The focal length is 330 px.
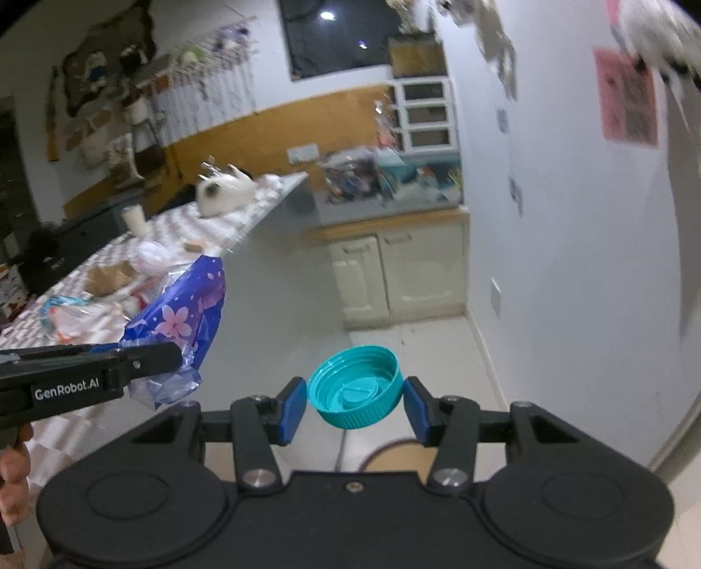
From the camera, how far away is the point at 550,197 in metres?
0.500

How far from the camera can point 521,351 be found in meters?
0.772

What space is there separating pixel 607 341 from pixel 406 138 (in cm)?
98.4

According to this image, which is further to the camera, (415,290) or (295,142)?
(295,142)

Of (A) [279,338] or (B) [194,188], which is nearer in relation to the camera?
(A) [279,338]

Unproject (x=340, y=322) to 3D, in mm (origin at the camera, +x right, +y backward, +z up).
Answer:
(-67, -1224, -75)

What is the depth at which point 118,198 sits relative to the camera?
1.460 metres

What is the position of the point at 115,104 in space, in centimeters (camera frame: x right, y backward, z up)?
(-157.2, -136.0, 128.7)

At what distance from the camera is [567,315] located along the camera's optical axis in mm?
505

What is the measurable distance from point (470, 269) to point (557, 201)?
2.668 feet

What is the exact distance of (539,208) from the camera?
556 mm

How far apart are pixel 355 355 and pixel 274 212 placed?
657 mm

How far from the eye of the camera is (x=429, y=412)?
0.097m

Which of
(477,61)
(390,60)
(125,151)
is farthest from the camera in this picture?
(125,151)

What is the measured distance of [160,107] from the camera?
1432mm

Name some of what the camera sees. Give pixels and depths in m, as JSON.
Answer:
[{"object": "teal bottle cap", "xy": [355, 385], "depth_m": 0.149}]

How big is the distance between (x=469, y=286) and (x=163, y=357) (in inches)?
51.86

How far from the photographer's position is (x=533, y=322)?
67.4 cm
